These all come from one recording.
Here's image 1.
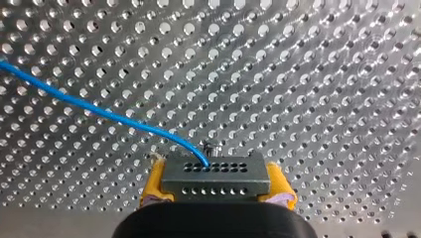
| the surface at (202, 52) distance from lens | 25.5 cm |
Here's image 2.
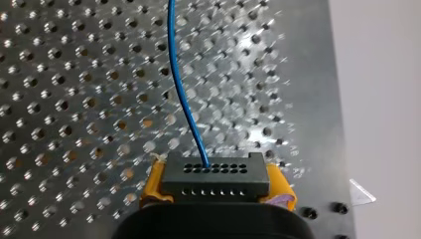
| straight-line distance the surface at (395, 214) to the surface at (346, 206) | 6.9 cm |
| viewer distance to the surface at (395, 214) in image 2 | 29.3 cm |
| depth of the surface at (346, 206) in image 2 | 26.5 cm |
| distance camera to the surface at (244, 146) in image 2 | 25.5 cm |
